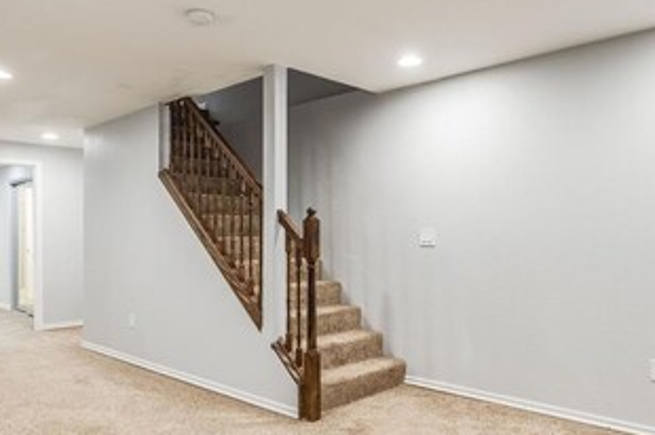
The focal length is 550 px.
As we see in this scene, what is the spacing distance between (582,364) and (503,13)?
213cm

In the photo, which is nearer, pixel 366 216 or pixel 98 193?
pixel 366 216

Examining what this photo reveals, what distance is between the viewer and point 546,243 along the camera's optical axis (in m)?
3.56

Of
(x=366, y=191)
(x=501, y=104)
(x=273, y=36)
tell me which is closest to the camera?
(x=273, y=36)

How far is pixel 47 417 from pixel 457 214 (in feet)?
10.1

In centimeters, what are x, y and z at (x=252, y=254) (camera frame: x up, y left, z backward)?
(-29, 58, -425)

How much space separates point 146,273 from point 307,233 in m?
2.07

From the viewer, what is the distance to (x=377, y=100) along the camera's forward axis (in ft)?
14.8

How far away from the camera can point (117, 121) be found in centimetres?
538

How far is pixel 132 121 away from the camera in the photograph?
204 inches

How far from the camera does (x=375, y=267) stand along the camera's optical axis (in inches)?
177

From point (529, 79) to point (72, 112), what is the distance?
3975 millimetres

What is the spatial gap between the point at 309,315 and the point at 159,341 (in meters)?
1.87

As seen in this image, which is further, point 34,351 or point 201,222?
point 34,351

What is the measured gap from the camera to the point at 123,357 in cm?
519

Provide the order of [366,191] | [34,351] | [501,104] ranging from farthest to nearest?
[34,351]
[366,191]
[501,104]

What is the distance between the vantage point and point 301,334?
12.1 feet

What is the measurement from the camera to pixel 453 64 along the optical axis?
3781mm

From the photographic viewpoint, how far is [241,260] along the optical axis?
424 centimetres

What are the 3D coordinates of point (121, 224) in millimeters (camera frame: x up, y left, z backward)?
(-77, 1973, -5253)

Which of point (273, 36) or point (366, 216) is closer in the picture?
point (273, 36)

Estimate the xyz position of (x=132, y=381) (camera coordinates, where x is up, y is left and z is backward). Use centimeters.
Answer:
(-133, 158, -442)

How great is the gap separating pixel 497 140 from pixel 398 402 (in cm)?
193
